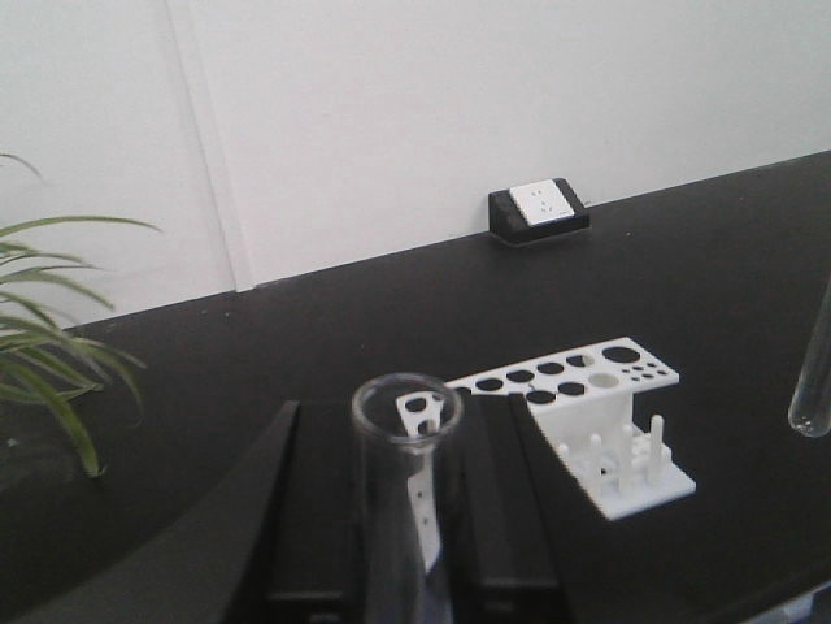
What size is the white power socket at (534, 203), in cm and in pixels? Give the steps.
Physical size: about 8.5 cm
Opposite edges: (518, 208), (564, 196)
Size in pixels = sqrt((564 - 518)^2 + (208 - 196)^2) = 48 px
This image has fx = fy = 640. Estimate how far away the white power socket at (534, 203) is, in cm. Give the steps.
Distance from the camera = focal length * physical size / size in pixels = 640 * 8.5 / 48 = 113.3 cm
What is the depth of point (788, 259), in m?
0.895
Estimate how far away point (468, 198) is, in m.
1.084
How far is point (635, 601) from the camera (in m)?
0.069
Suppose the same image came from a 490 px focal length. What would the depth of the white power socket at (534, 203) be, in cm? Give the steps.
Distance from the camera = focal length * physical size / size in pixels = 490 * 8.5 / 48 = 86.8 cm
